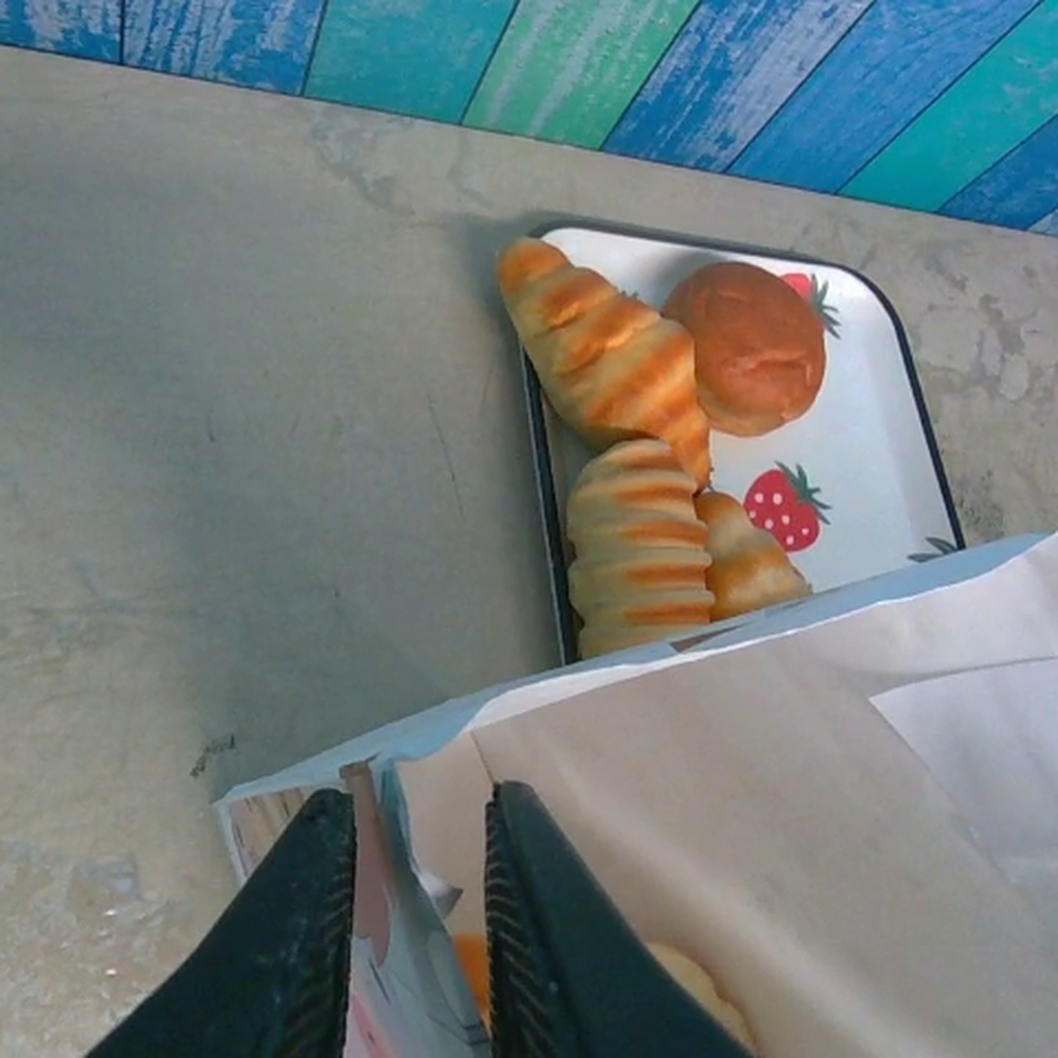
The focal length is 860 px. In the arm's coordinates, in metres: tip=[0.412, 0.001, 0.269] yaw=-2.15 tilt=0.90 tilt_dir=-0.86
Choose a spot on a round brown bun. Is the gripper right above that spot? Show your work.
Round brown bun: pixel (759, 351)
Where the gripper would land: (419, 828)
Error right in the image: about 0.251 m
Error up in the image: about 0.239 m
Image right, in the arm's axes = (cos(yaw), sin(yaw)) = (cos(-2.15), sin(-2.15)) = (-0.547, -0.837)
Image up, in the arm's axes = (-sin(yaw), cos(yaw)) = (0.837, -0.547)
Move = error right * image right + error up * image up = 0.251 * (-0.547, -0.837) + 0.239 * (0.837, -0.547) = (0.063, -0.341) m
New position = tip + move = (0.412, 0.001) + (0.063, -0.341) = (0.475, -0.340) m
Length of the move = sqrt(0.063^2 + (-0.341)^2) = 0.347 m
Lined up (within 0.02 m)? 0.347 >= 0.02, so no
